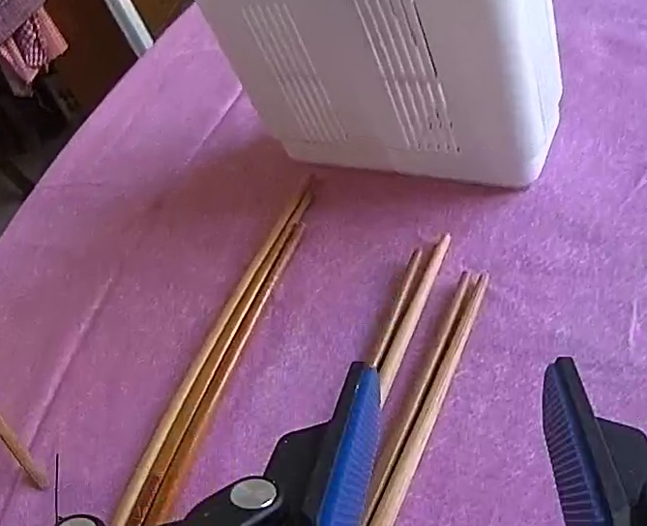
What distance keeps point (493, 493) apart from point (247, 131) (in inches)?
9.52

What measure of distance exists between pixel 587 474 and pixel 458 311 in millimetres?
131

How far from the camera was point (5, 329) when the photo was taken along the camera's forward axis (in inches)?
12.64

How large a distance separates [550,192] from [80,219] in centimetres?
27.6

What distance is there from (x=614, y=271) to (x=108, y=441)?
0.714 ft

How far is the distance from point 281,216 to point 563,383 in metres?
0.188

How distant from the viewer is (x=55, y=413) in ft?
0.864

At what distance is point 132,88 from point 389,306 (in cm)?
32.2

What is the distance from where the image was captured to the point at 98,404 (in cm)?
25.6

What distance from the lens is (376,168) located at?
27.0 centimetres

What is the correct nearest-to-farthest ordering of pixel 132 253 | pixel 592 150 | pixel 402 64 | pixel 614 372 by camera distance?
1. pixel 614 372
2. pixel 402 64
3. pixel 592 150
4. pixel 132 253

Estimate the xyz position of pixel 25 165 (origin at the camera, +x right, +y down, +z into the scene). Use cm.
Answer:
(-118.1, -35.3, 210.1)

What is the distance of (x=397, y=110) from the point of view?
229mm

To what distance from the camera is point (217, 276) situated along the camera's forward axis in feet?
0.899

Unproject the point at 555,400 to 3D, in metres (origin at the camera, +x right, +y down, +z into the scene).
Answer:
(0.043, 0.027, 0.105)

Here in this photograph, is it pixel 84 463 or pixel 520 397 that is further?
pixel 84 463

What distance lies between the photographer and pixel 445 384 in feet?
0.638

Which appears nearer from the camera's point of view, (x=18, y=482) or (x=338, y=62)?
(x=338, y=62)

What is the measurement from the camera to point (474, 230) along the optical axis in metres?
0.232

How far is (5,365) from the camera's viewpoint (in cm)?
30.1

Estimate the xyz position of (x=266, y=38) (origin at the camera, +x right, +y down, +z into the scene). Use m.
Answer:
(-0.026, -0.090, 0.229)

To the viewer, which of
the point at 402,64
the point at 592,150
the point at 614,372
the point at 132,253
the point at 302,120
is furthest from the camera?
the point at 132,253
